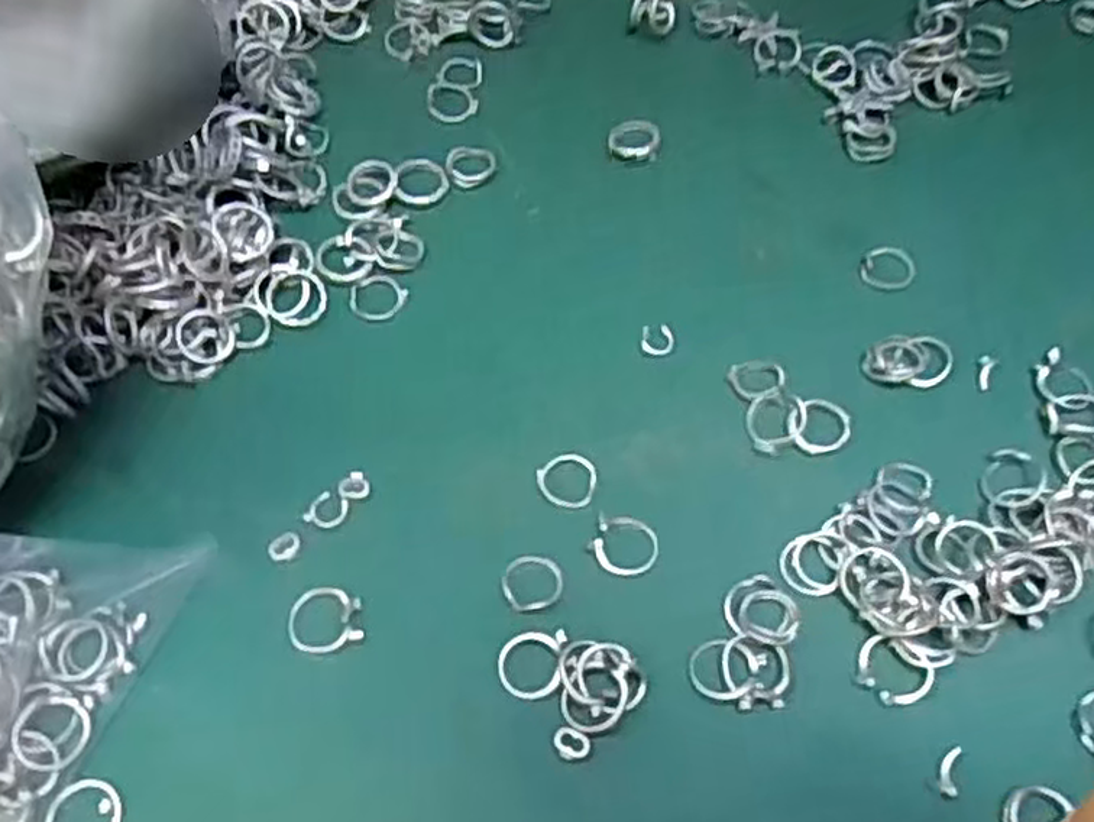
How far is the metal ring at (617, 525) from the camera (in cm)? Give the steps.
Edges: (586, 547), (660, 547)
Real size ≈ 2.5 cm
Size in the image = 660 - 586 = 74 px
Focal length ≈ 1020 px
Distance from the camera = focal length * real size / size in the image = 1020 * 2.5 / 74 = 34.5 cm
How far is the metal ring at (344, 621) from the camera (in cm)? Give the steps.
Edges: (286, 631), (365, 631)
Real size ≈ 2.6 cm
Size in the image = 365 - 286 = 79 px
Distance from the camera = focal length * real size / size in the image = 1020 * 2.6 / 79 = 33.6 cm
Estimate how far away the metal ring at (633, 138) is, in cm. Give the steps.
Edges: (606, 140), (661, 140)
Real size ≈ 2.4 cm
Size in the image = 661 - 606 = 55 px
Distance from the camera = focal length * real size / size in the image = 1020 * 2.4 / 55 = 44.5 cm
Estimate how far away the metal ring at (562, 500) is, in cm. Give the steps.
Edges: (535, 481), (597, 481)
Real size ≈ 2.2 cm
Size in the image = 597 - 535 = 62 px
Distance from the camera = focal length * real size / size in the image = 1020 * 2.2 / 62 = 36.2 cm
